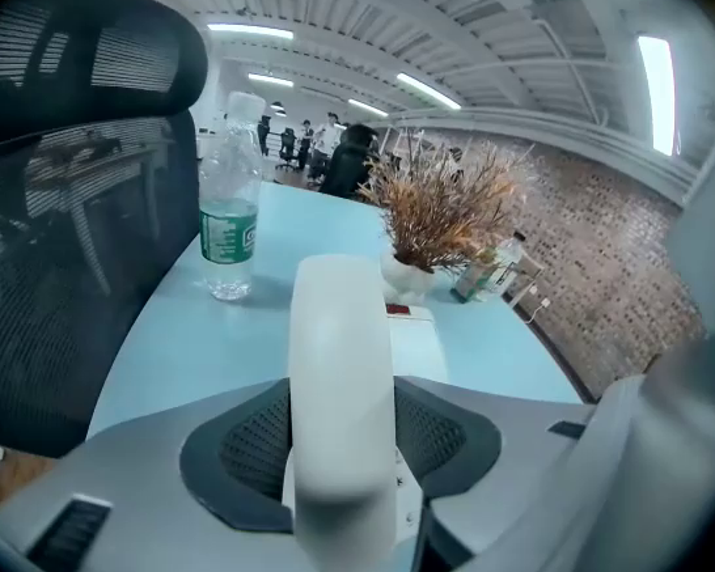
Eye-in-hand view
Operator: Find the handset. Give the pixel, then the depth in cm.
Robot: column 342, row 367, 10.0 cm
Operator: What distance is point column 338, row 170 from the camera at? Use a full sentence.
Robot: Point column 338, row 170 appears at a camera distance of 109.4 cm.
